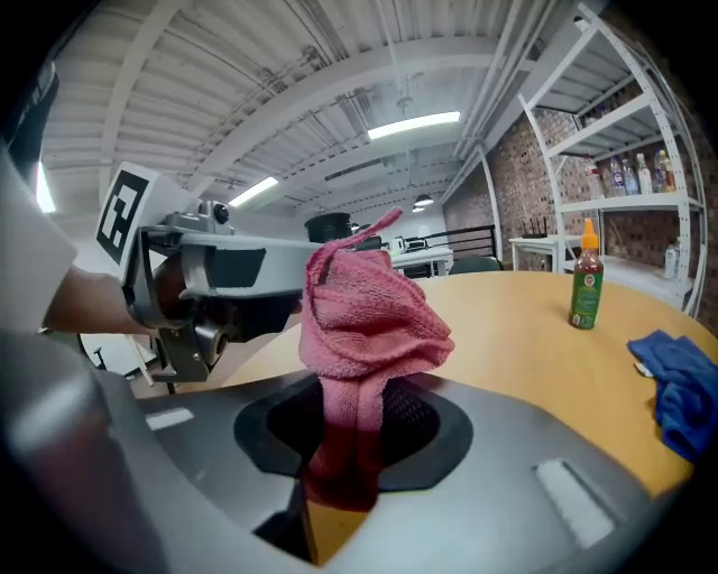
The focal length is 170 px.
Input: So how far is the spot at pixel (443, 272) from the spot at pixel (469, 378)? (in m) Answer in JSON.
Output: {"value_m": 2.109}
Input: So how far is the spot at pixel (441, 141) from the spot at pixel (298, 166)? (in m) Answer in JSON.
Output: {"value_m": 2.873}
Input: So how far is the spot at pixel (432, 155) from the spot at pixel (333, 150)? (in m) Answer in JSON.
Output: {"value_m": 2.206}
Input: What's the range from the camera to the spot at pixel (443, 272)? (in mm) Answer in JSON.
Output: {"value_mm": 2037}
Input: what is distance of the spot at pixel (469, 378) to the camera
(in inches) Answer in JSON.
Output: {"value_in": 7.0}
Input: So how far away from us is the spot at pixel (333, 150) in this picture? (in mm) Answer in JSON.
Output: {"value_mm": 2801}
